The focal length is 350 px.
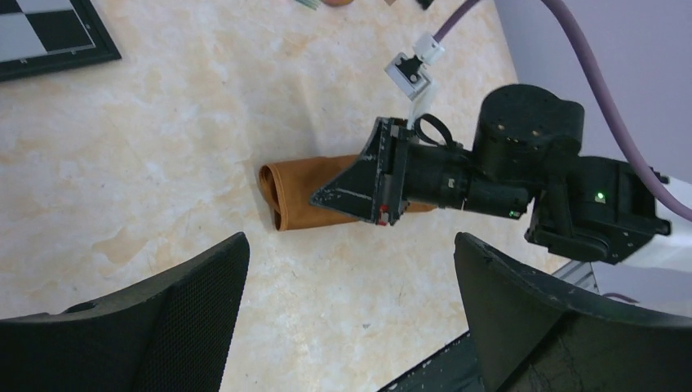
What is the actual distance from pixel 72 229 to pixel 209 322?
0.27 metres

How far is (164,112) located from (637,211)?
1.405ft

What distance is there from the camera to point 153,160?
0.34 m

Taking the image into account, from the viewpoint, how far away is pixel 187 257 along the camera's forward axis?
0.34 metres

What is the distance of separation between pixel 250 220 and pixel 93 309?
31.6cm

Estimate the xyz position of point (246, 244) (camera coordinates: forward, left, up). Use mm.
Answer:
(145, 44, -20)

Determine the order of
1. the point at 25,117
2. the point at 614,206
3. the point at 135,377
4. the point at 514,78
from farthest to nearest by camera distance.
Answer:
the point at 514,78, the point at 25,117, the point at 614,206, the point at 135,377

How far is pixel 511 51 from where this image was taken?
0.82 metres

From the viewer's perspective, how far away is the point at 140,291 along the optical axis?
8.6 cm

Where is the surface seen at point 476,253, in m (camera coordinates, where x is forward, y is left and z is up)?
(0.123, -0.044, -0.020)

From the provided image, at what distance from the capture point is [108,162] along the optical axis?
0.32 meters

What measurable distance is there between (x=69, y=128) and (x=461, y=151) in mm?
349

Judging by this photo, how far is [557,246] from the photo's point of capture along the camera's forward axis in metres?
0.28

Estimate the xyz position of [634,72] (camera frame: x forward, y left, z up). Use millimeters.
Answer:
(650, -527, 231)

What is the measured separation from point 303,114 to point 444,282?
0.32 metres

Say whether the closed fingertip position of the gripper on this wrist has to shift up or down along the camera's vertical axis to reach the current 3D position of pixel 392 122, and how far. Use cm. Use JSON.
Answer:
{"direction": "up", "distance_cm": 8.6}

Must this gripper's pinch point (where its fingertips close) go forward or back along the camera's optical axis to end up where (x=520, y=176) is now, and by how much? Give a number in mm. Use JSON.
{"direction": "forward", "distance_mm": 117}

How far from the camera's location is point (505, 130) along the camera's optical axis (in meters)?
0.24

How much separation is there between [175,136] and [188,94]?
0.05m

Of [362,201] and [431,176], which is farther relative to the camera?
[362,201]

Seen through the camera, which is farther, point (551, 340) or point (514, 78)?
point (514, 78)

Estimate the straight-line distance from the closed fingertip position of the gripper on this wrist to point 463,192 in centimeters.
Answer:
19.0

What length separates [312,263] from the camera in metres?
0.41

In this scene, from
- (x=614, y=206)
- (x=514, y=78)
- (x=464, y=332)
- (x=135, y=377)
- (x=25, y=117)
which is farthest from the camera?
(x=514, y=78)

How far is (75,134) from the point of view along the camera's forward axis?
31.1cm

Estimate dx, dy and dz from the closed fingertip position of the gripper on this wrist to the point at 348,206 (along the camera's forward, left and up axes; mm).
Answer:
(204, 4, 9)

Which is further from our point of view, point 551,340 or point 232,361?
point 232,361
